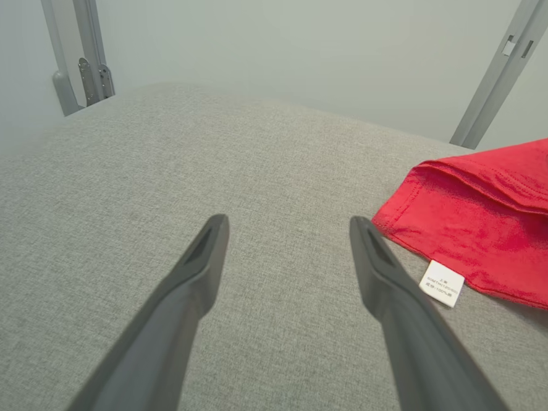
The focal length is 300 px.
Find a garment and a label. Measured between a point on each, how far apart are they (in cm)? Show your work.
Garment: pixel (503, 212), depth ≈ 24.5 cm
Label: pixel (442, 282), depth ≈ 22.0 cm
Difference across the image ≈ 8.3 cm
Depth difference = 24.5 - 22.0 = 2.5 cm
Straight-line distance = sqrt(difference across the image^2 + depth difference^2) = sqrt(8.3^2 + 2.5^2) = 8.7 cm
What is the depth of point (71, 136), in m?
0.328
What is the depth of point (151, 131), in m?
0.345
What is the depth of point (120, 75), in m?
0.876
